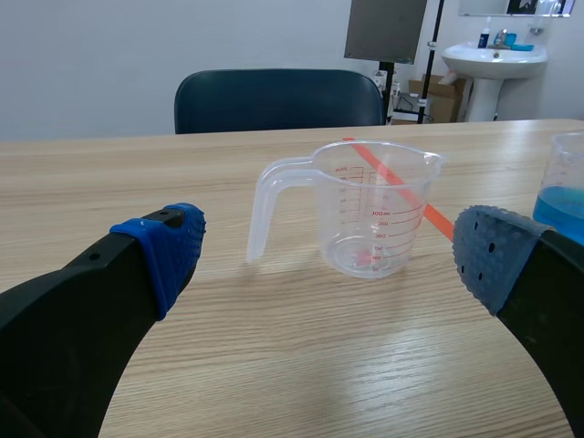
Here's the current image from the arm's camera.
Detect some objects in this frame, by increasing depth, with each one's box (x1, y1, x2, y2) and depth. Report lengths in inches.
1. clear plastic measuring cup: [248, 141, 443, 278], 9.0 in
2. clear cup with blue liquid: [534, 132, 584, 245], 12.4 in
3. dark blue chair: [175, 69, 384, 134], 29.1 in
4. black flat panel: [345, 0, 427, 64], 62.8 in
5. white pedestal sink: [443, 42, 548, 121], 84.0 in
6. cardboard box: [410, 75, 465, 123], 91.9 in
7. silver faucet: [488, 29, 512, 49], 92.0 in
8. white bottle: [478, 16, 492, 48], 92.6 in

